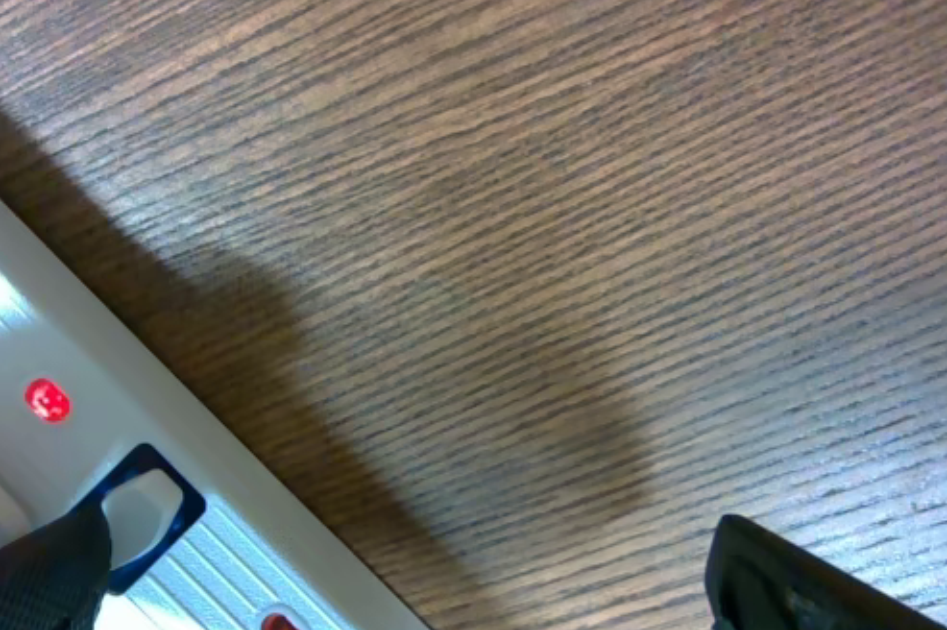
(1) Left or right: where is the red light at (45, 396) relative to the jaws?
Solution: Pretty sure it's left.
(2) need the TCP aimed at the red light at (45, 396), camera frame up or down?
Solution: Up, in its own frame.
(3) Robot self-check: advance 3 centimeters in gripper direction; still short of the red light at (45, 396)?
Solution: Nope
